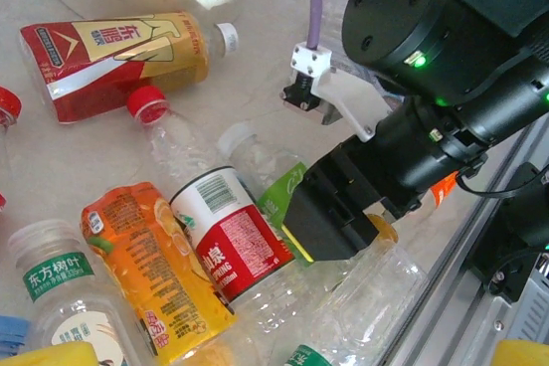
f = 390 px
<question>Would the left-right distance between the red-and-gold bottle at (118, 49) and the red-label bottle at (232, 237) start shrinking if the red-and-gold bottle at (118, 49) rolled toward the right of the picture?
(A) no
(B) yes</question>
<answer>B</answer>
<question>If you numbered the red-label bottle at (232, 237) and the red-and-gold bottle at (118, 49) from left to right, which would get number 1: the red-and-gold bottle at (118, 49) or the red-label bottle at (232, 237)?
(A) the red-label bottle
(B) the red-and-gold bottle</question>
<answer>B</answer>
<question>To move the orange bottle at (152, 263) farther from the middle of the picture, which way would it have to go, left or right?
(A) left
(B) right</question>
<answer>A</answer>
